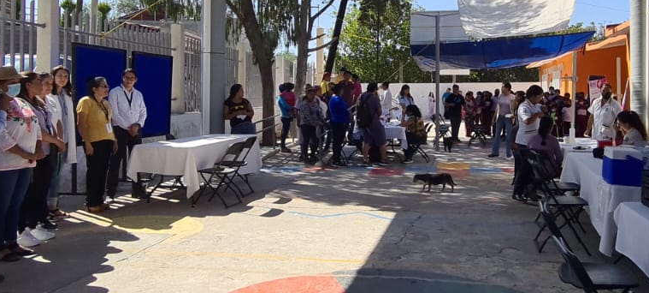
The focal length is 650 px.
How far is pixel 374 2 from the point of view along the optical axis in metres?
18.0

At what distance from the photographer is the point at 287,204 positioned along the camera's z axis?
307 inches

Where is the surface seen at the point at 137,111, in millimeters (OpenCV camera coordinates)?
(-2209, -425, 7833)

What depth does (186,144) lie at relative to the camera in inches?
309

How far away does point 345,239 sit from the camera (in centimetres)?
598

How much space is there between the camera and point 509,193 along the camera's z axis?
8627 millimetres

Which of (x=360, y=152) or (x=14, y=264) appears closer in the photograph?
(x=14, y=264)

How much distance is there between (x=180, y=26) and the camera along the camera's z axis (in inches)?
420

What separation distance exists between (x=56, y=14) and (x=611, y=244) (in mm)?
6088

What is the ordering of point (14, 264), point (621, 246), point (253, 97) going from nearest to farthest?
1. point (621, 246)
2. point (14, 264)
3. point (253, 97)

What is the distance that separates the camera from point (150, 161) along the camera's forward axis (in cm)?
754

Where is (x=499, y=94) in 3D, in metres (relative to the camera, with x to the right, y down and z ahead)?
(3.75, -1.11, 13.54)

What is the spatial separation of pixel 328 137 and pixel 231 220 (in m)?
6.13

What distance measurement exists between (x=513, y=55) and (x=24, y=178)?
1176cm

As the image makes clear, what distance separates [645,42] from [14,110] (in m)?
8.27

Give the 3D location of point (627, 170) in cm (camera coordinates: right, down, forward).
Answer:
(218, 17, 455)

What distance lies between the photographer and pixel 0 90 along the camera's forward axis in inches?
189

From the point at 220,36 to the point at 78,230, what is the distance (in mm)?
5155

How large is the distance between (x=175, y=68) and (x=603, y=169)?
7635mm

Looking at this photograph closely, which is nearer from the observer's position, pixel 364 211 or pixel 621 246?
pixel 621 246

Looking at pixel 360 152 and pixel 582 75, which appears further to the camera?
pixel 582 75

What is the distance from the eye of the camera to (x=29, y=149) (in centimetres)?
503

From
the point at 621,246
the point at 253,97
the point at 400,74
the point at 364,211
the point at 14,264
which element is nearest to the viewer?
the point at 621,246
